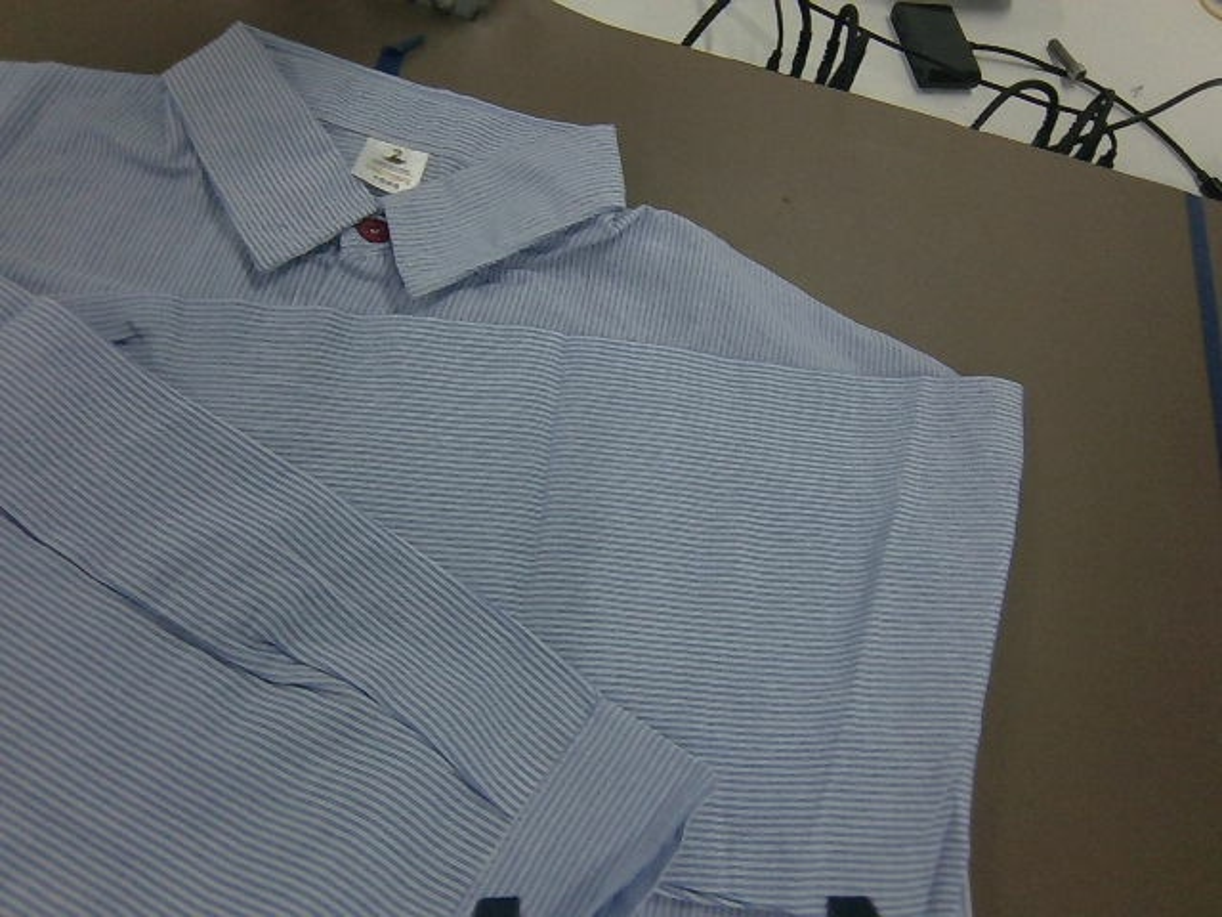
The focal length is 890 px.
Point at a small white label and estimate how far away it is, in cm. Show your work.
Location: (388, 167)
Opposite edges: (360, 157), (421, 177)
Span in pixels = √((421 − 360)² + (177 − 157)²) = 64 px
Actual span ≈ 2.6 cm
Depth = focal length × actual span ÷ span in pixels = 890 × 2.6 ÷ 64 = 36.2 cm
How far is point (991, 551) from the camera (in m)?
0.343
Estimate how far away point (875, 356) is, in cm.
37.4
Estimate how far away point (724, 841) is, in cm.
27.8
